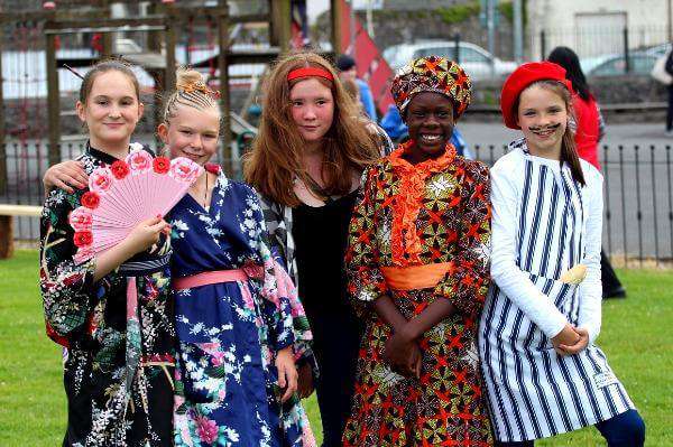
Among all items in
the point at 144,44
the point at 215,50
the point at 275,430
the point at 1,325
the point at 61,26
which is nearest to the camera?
the point at 275,430

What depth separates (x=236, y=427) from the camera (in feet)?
14.8

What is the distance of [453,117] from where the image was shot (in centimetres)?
488

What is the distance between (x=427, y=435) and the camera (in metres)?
4.69

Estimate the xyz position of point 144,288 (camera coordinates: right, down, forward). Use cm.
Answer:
(-62, 21, 444)

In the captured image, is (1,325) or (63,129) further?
(63,129)

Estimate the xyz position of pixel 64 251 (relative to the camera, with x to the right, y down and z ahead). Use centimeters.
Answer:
(-87, 9, 443)

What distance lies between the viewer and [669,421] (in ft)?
21.8

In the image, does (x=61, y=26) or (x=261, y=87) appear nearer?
(x=261, y=87)

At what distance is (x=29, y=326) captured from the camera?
9.19 m

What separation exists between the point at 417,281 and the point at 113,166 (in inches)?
43.7

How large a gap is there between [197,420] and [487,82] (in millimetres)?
27525

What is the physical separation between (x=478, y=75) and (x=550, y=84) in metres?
27.9

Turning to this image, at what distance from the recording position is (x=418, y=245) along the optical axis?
15.5ft

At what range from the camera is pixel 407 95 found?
15.9 feet

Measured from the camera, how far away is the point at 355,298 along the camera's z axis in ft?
15.8

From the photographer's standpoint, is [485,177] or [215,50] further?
[215,50]

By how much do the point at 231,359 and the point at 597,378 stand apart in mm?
1252

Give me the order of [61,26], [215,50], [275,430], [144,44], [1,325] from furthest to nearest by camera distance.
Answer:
[215,50], [144,44], [61,26], [1,325], [275,430]

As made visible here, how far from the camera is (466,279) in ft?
15.3

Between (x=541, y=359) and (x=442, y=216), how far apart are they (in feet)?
1.97

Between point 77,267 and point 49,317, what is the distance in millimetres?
204

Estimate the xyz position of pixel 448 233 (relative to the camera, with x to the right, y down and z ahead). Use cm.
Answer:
(38, 3, 473)
